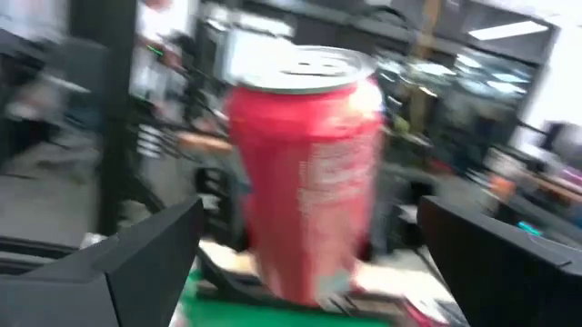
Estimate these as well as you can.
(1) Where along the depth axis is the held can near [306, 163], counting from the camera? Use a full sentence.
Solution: The camera sees the held can near [306, 163] at a depth of 112 mm.
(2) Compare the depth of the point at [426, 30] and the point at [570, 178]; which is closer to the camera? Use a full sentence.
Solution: Looking at the point at [426, 30] and the point at [570, 178], what sits nearer the lens is the point at [570, 178].
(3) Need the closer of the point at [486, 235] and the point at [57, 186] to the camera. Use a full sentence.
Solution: Between the point at [57, 186] and the point at [486, 235], the nearer to the camera turns out to be the point at [486, 235].
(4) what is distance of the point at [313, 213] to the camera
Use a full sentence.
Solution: The depth of the point at [313, 213] is 124 mm.
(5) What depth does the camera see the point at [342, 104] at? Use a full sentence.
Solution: The depth of the point at [342, 104] is 111 mm.
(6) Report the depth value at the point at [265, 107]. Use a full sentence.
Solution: The estimated depth of the point at [265, 107] from the camera is 109 mm.
